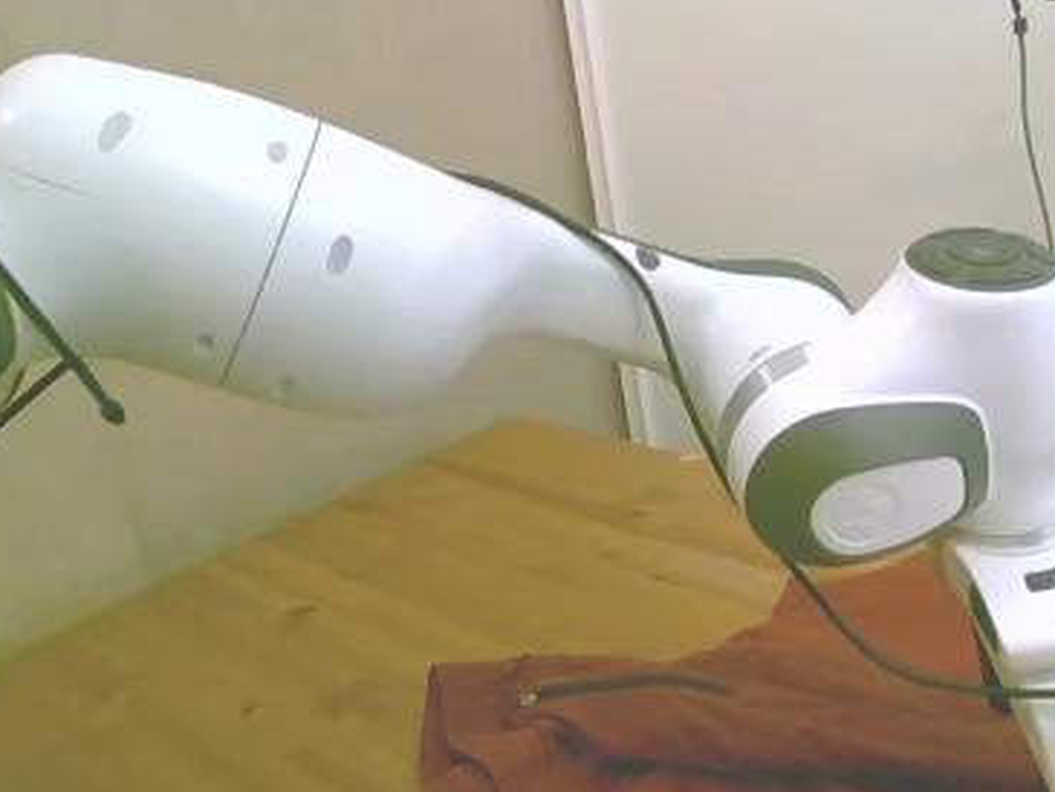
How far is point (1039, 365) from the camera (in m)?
0.489
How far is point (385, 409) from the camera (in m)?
0.421
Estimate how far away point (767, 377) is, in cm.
51.5
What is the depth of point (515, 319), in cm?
51.6
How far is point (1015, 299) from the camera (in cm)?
48.0
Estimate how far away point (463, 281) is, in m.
0.416
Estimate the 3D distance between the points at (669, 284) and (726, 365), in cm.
5.0
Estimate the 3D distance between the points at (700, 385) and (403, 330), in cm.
20.0
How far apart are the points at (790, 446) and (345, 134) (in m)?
0.218
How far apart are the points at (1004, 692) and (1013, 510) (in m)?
0.223
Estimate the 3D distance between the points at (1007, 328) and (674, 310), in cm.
16.5
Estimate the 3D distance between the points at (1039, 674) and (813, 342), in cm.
18.2
